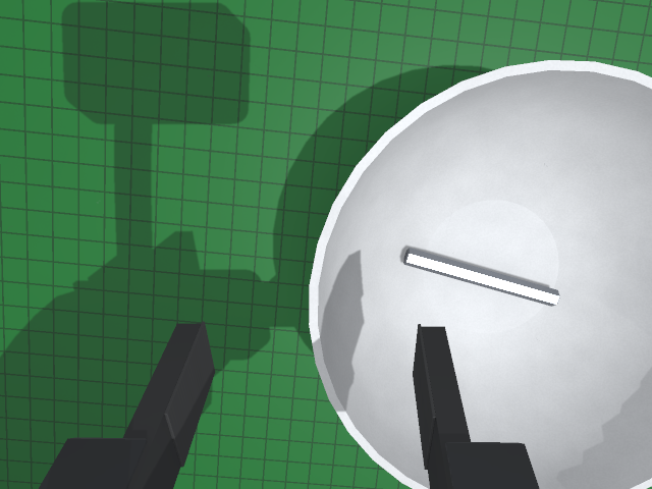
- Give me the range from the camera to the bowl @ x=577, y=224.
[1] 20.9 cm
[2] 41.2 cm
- 1
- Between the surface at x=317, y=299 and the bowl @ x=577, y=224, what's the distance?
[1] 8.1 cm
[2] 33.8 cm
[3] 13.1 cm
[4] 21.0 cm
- 3
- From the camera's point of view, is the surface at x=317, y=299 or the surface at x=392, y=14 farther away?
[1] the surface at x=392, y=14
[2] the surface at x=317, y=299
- 1
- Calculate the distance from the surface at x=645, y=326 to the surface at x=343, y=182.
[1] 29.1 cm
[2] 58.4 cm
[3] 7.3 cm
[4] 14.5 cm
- 4
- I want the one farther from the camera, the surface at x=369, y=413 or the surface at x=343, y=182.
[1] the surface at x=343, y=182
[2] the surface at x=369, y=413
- 1
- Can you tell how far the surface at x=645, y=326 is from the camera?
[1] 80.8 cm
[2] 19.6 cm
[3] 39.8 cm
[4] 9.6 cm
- 2
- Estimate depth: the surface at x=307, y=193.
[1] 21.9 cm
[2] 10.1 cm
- 1
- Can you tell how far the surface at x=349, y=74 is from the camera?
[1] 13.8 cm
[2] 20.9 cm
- 2
